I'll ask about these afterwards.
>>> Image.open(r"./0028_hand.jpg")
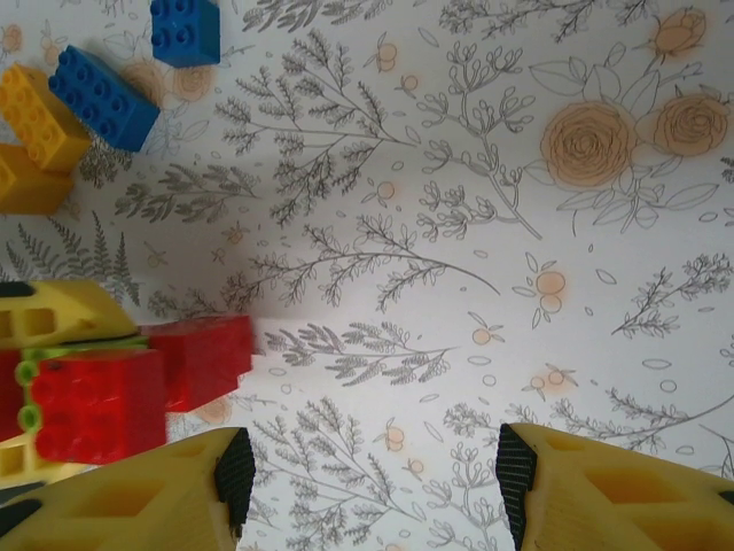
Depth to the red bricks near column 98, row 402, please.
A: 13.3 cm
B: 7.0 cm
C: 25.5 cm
A
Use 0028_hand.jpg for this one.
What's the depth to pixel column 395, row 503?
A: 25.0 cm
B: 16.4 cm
A
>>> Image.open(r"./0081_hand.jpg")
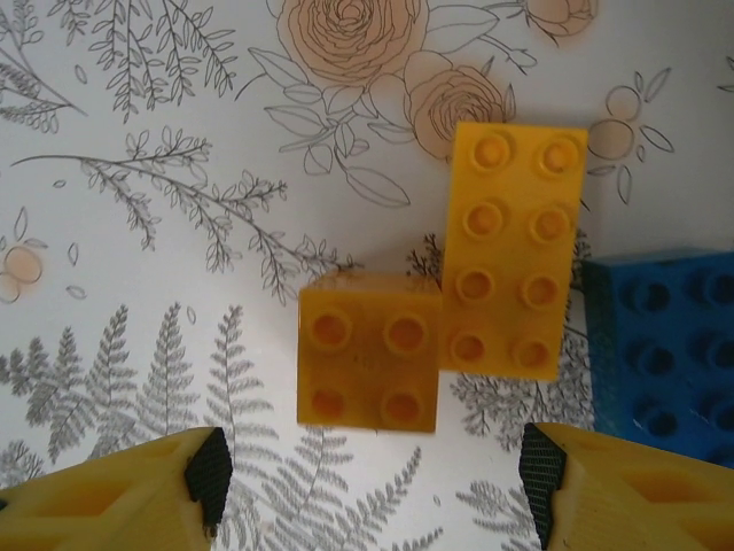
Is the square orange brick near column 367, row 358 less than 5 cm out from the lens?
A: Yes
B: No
B
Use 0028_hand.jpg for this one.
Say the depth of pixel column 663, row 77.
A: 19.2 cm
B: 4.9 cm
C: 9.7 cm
A
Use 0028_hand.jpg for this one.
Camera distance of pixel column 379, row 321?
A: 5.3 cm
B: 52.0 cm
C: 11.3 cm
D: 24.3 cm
D
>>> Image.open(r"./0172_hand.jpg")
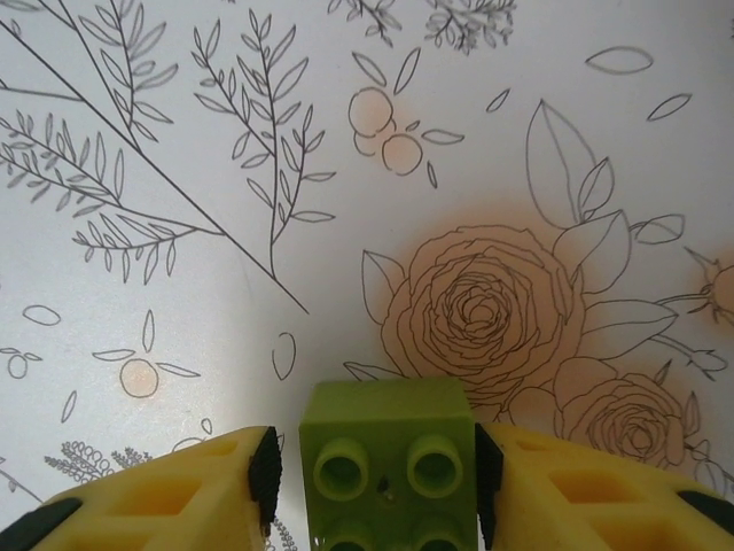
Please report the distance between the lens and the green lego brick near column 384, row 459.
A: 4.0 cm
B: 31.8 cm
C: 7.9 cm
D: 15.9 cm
C
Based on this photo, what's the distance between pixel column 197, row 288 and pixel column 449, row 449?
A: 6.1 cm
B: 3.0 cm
A
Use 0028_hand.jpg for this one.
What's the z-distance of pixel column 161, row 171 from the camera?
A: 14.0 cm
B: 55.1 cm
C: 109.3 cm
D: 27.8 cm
D
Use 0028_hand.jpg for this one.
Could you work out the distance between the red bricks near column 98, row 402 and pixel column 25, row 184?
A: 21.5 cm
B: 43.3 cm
A
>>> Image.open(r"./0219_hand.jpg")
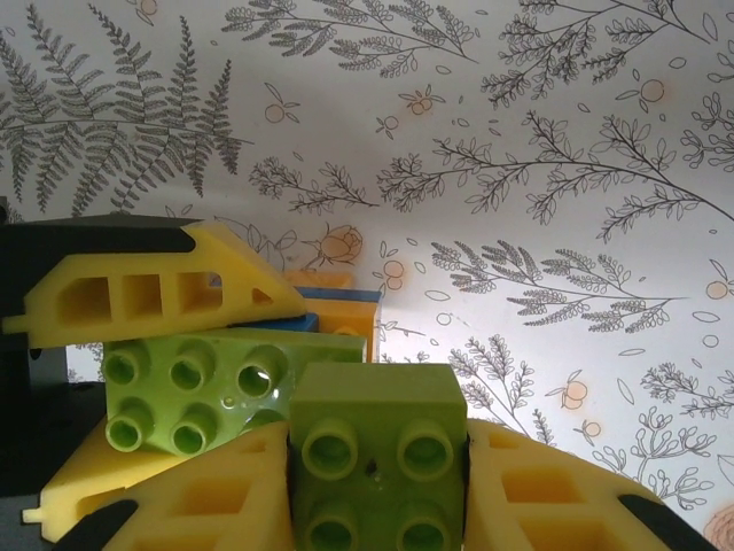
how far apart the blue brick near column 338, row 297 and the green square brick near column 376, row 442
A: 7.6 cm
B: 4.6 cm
A
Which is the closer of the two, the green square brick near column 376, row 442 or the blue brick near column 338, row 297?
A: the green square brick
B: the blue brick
A
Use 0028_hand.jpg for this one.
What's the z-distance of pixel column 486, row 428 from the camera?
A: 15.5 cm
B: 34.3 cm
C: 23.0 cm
C
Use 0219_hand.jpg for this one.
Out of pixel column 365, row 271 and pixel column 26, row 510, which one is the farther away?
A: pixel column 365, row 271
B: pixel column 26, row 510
A
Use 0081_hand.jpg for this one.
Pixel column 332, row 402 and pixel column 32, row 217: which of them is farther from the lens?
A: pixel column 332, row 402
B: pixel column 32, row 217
B
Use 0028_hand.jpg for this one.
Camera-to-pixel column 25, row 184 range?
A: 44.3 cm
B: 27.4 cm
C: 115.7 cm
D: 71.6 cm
B
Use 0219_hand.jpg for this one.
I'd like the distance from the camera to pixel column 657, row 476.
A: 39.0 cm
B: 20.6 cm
B
